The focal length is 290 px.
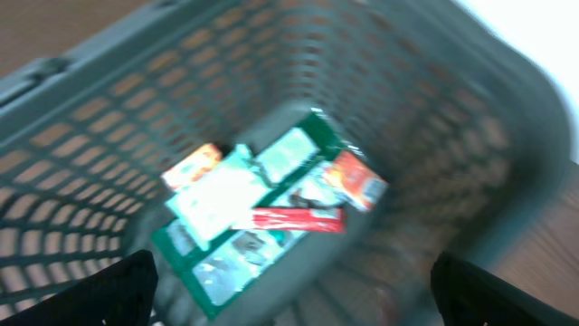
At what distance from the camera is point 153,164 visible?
0.362 m

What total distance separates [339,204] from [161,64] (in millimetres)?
287

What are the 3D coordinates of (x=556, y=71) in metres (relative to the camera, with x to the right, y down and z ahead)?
(0.377, -0.131, 0.413)

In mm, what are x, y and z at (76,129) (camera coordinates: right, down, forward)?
(-186, -30, 252)

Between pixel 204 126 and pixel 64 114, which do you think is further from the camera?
pixel 204 126

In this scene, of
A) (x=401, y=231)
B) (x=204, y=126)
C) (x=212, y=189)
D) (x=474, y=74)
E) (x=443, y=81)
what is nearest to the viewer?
(x=474, y=74)

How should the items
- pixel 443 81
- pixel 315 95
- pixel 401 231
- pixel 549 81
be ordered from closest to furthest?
pixel 549 81 → pixel 443 81 → pixel 401 231 → pixel 315 95

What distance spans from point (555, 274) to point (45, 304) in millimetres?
590

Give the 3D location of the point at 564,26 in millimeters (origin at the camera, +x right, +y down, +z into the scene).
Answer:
(353, -176, 376)

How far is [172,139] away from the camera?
0.349m

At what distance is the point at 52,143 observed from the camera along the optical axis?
246 millimetres

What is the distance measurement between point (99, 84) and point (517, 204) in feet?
1.042

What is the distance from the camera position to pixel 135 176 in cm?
35.4

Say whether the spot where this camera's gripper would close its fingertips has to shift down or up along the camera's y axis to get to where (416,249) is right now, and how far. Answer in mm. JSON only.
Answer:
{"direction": "down", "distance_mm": 37}

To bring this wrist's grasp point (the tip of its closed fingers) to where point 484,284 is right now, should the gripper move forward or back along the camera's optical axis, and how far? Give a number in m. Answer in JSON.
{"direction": "back", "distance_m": 0.024}

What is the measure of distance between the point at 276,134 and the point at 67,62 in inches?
11.26

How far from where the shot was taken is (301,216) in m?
0.403

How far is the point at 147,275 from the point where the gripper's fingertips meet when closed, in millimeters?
46

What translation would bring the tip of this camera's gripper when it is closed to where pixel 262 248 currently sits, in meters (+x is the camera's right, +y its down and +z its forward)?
(-0.038, 0.084, 0.309)

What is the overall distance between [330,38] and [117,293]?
329mm

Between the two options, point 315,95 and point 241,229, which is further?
point 315,95

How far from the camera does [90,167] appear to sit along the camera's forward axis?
0.962 feet

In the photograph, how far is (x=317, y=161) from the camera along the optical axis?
0.441 metres

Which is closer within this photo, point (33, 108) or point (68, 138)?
point (33, 108)

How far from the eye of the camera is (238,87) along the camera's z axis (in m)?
0.364

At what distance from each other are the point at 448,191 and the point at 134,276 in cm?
27.6

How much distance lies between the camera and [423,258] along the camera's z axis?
0.217 m
